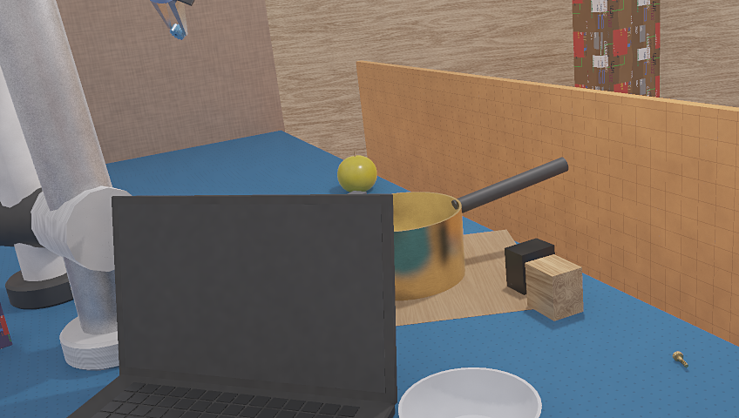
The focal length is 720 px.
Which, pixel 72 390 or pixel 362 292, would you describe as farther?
pixel 72 390

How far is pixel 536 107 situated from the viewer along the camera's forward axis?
4.682 feet

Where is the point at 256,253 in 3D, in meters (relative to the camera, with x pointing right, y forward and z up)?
(-0.114, 0.728, -0.045)

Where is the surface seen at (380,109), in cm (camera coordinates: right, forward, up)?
(3.2, 215.2, 29.7)

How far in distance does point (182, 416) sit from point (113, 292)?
212 millimetres

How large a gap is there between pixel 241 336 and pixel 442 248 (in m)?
0.30

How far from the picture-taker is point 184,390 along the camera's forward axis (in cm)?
75.0

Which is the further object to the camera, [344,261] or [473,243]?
[473,243]

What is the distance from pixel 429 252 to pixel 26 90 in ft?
1.62

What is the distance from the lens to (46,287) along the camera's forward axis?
1.04 m

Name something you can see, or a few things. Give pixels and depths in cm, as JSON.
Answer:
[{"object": "block", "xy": [554, 286], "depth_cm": 81.5}]

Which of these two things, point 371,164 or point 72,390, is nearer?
point 72,390

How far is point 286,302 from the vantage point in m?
0.72

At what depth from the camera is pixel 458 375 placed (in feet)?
2.23

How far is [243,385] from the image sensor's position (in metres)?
0.74

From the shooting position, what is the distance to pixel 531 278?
0.85 meters

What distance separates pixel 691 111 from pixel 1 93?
97.7 centimetres

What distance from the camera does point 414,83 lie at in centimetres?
190.3
